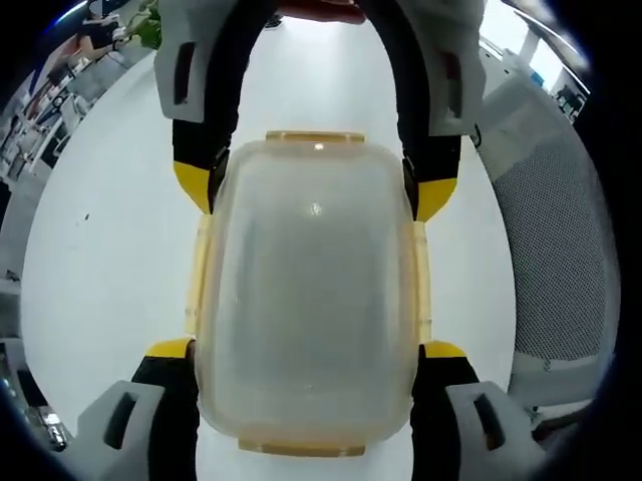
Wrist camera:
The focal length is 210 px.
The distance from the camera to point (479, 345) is 14.2 centimeters.
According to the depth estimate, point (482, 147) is 24.0 centimeters from the camera.
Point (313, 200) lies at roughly 16.1 centimeters from the camera.
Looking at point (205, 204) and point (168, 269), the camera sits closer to point (205, 204).
